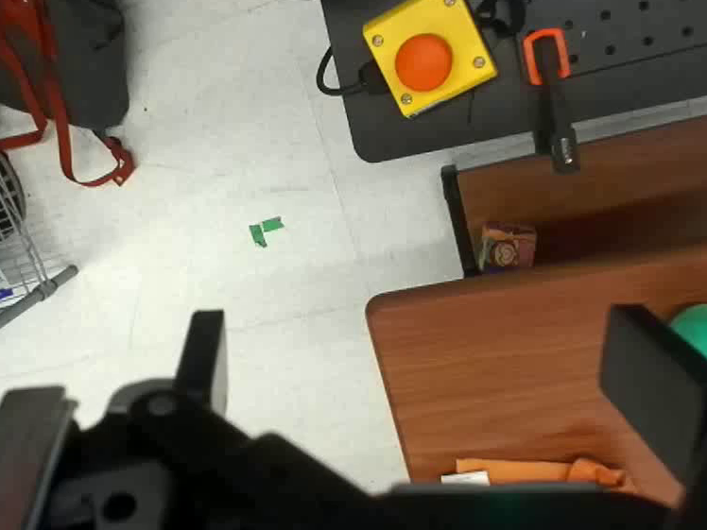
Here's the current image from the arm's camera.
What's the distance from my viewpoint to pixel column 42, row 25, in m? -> 1.115 m.
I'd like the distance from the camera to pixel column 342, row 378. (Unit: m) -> I'd estimate 1.551 m.
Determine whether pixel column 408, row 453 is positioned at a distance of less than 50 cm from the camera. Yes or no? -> No.
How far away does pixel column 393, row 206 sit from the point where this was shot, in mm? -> Close to 1391 mm.
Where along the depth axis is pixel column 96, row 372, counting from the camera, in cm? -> Depth: 164.1 cm.
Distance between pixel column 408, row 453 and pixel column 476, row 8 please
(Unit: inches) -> I get 15.6 in.
